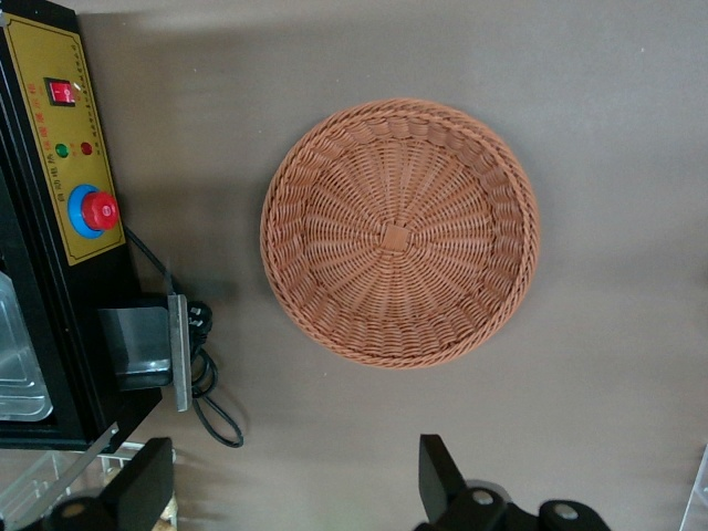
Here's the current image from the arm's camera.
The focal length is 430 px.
Query: distance between the spot at (x=173, y=409) and the spot at (x=570, y=186)? In centimetres, please. No need to be exact. Tell me briefly.
Result: Close to 60 cm.
Query: From where this photo was taken, how far away is the spot at (x=87, y=135)? In centimetres, please. No need to be exact. Tell me briefly.
Result: Roughly 47 cm.
Query: What's the range from the camera to the spot at (x=173, y=409)? In centimetres, please. No need to be exact. Tell me briefly.
Result: Maybe 62 cm.
Query: Depth to the spot at (x=110, y=136), please. In centimetres, please. No need to be exact. Tell me briefly.
Result: About 51 cm from the camera.
Query: What's the distance from my viewpoint to the spot at (x=570, y=186)? In centimetres, please. No need to be exact. Tell me briefly.
Result: 47 cm or so.
Query: Quick one: depth of the spot at (x=323, y=356)? In centimetres, please. No need to be exact. Tell me briefly.
Result: Somewhere near 57 cm.
Query: If I'm looking through this camera, how far away is the spot at (x=626, y=449)? In centimetres, please. No need to be exact. Tell me briefly.
Result: About 56 cm from the camera.
Query: In three-dimensional space, how far apart are the spot at (x=389, y=228) and the spot at (x=323, y=356)? In centimetres, please. No need to be exact. Tell me briefly.
Result: approx 20 cm
